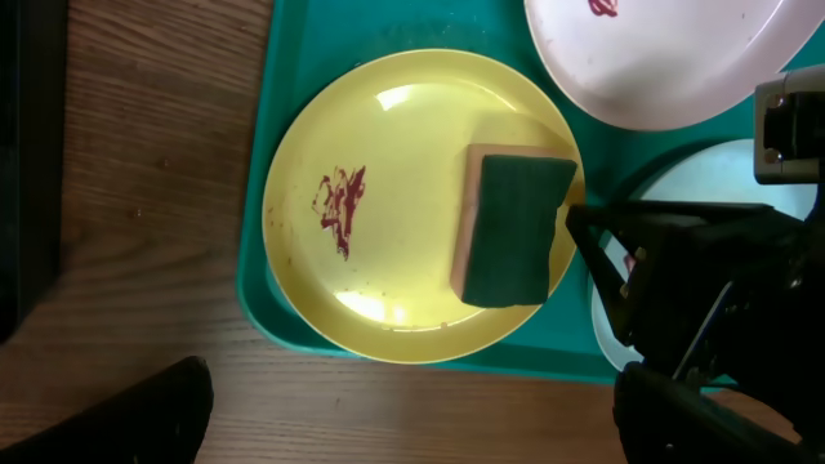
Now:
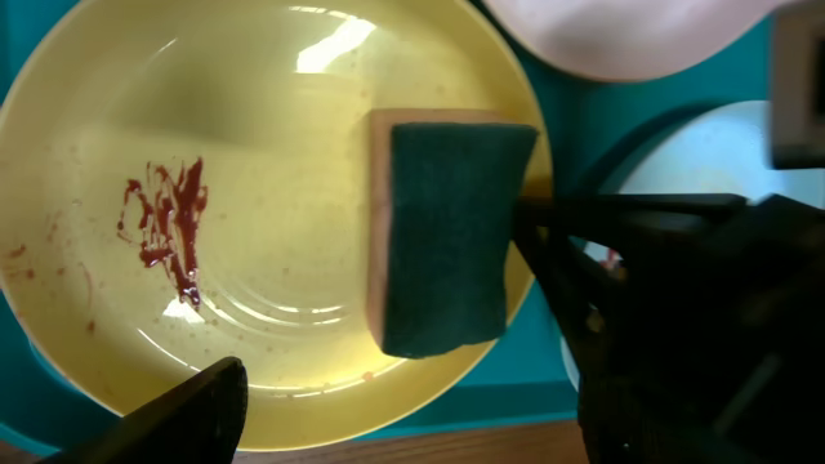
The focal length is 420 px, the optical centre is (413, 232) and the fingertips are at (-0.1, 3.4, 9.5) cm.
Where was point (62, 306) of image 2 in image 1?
[280, 245]
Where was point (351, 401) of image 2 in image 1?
[431, 339]
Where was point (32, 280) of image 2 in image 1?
[272, 227]
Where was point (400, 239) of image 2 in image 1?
[481, 227]
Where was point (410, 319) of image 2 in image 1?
[483, 279]
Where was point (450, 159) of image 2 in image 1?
[518, 178]
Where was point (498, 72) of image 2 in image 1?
[552, 124]
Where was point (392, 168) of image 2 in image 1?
[481, 182]
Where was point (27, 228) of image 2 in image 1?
[275, 198]
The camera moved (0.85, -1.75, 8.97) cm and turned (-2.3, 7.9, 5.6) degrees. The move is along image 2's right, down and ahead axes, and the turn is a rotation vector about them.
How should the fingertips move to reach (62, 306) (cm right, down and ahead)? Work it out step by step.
In image 1: (280, 245)
Lens distortion: small
With the camera's turn undone = (280, 245) rotated by (2.3, -7.9, -5.6) degrees = (214, 245)
Shift in x = 214 - 62 = 152 px
Pixels from centre = 214 - 413 = -199 px
Depth = (focal length × move right - pixels from centre × move ahead) / shift = (420 × 0.85 - (-199) × 8.97) / 152 = (357 - (-1785.03)) / 152 = 2142.03 / 152 = 14.1 cm
Right of the camera ≈ -12.0 cm
Down from the camera ≈ 2.5 cm
Offset = (right, down, depth) - fingertips = (-12.0, 2.5, 14.1) - (-0.1, 3.4, 9.5) = (-11.9, -0.9, 4.6) cm
Between the fingers? no
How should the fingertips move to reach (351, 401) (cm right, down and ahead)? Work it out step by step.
In image 1: (431, 339)
Lens distortion: small
With the camera's turn undone = (431, 339) rotated by (2.3, -7.9, -5.6) degrees = (383, 322)
Shift in y = 322 - 401 = -79 px
Pixels from centre = 322 - 232 = 90 px
Depth = (focal length × move down - pixels from centre × move ahead) / shift = (420 × (-1.75) - 90 × 8.97) / (-79) = (-735 - 807.3) / (-79) = -1542.3 / (-79) = 19.5 cm
Right of the camera = (x - centre x) × depth / focal length = (351 - 413) × 19.5 / 420 = -2.9 cm
Down from the camera = (y - centre y) × depth / focal length = (401 - 232) × 19.5 / 420 = 7.8 cm
Offset = (right, down, depth) - fingertips = (-2.9, 7.8, 19.5) - (-0.1, 3.4, 9.5) = (-2.8, 4.4, 10.0) cm
Between the fingers? no
